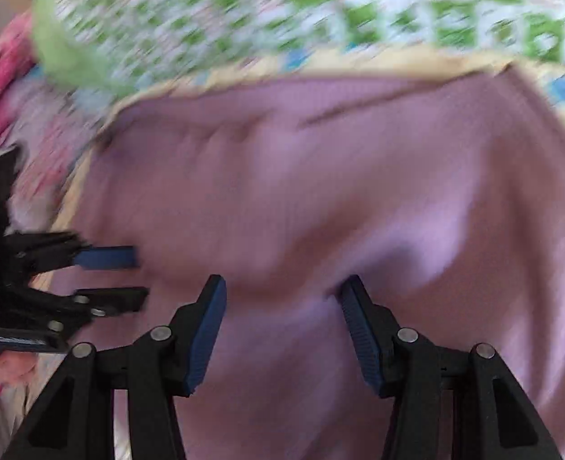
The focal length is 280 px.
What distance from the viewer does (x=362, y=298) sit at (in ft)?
0.33

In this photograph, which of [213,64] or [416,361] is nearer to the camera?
[416,361]

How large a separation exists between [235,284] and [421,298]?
0.316 ft

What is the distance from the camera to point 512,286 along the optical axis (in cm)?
8.7

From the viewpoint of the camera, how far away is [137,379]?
58 mm

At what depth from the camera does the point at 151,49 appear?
287mm

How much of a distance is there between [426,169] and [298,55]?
16.0cm

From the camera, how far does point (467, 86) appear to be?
0.424 ft

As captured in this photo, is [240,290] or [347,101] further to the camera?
[347,101]

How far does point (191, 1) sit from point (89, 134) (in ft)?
1.27

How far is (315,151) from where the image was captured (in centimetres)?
16.3

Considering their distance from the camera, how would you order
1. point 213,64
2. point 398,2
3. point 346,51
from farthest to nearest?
point 213,64 → point 346,51 → point 398,2

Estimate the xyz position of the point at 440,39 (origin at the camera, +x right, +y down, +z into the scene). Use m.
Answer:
(0.123, -0.144, 0.151)

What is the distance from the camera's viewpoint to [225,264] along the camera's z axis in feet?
0.52

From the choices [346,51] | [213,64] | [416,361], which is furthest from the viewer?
[213,64]

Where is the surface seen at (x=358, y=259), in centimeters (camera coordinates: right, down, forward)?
(3.5, 1.4, 12.5)

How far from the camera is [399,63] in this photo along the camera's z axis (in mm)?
161

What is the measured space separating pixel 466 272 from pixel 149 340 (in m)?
0.13

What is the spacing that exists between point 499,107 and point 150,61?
0.41 m

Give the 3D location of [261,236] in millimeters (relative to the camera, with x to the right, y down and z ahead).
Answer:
(-12, 4, 156)

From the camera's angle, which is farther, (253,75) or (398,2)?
(253,75)

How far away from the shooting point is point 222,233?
16.9 centimetres

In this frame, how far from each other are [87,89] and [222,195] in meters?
0.55
